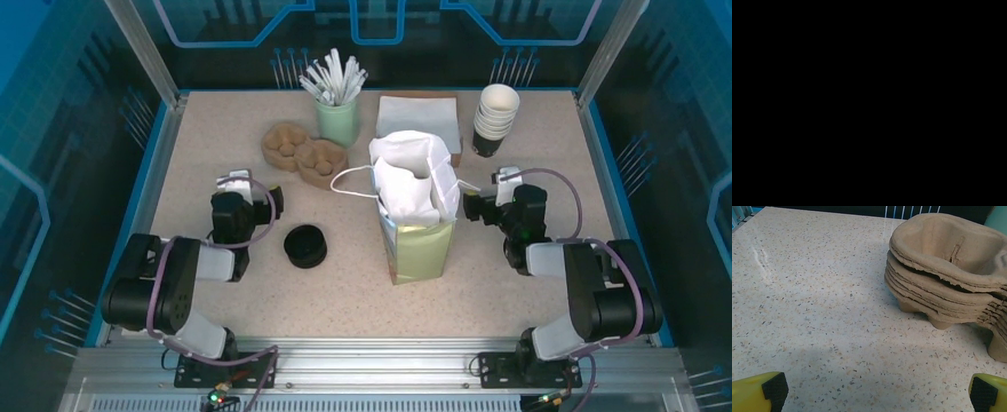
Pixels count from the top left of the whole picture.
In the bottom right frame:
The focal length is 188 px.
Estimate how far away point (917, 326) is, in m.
0.208
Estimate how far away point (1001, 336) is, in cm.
15.0
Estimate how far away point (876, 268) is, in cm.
27.5
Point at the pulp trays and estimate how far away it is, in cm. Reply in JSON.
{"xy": [955, 271], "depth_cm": 13.4}
